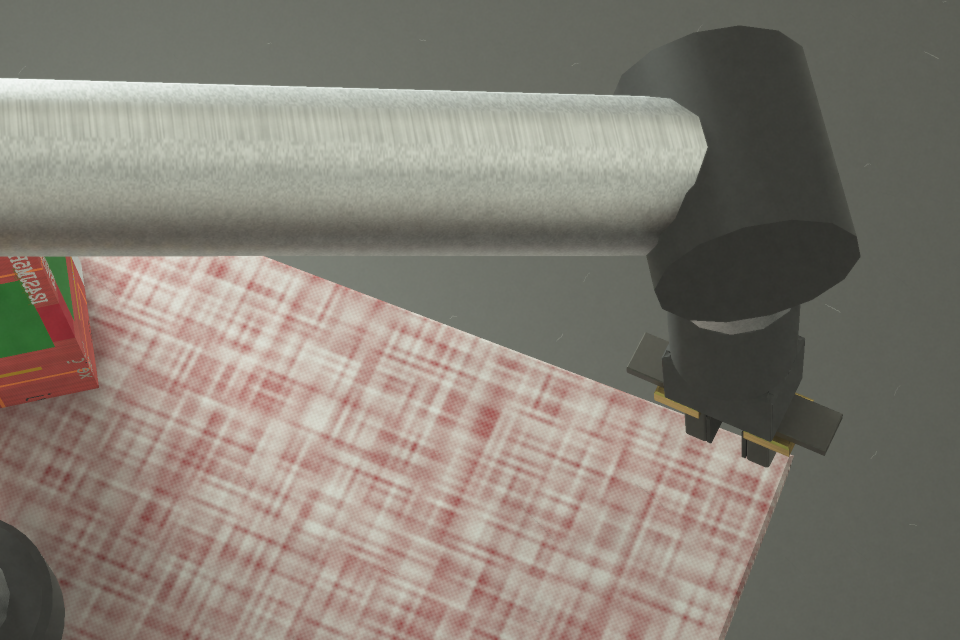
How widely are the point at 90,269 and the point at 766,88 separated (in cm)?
48.4

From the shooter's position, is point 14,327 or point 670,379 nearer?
point 670,379

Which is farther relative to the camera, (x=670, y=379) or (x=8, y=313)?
(x=8, y=313)

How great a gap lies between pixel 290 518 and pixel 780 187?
40.7 centimetres

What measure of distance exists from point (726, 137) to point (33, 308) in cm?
39.8

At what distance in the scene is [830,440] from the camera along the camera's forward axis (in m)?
0.824

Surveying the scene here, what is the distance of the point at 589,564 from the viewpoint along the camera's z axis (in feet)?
3.117

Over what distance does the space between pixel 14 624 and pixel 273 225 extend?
15.00 inches

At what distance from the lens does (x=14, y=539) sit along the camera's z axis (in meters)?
0.925

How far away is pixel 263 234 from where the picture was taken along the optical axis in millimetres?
603

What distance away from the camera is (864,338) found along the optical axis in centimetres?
178.6

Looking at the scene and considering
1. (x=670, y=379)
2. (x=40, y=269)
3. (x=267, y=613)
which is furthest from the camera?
(x=267, y=613)

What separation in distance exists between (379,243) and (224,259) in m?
0.423

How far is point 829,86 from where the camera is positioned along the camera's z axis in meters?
1.906

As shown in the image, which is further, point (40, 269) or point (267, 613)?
point (267, 613)

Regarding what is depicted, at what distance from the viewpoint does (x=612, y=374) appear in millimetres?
1776

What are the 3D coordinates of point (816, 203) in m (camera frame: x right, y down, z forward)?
(0.108, -0.038, 0.634)

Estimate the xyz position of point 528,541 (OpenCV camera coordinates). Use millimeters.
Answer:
(24, 108, 956)

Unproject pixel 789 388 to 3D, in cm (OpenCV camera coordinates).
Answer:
(12.8, 2.8, 81.1)

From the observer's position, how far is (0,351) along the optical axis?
3.084 feet

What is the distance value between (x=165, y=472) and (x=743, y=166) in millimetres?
436

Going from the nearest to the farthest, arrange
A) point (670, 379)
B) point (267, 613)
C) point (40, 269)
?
point (670, 379) < point (40, 269) < point (267, 613)

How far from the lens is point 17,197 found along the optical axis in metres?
0.571
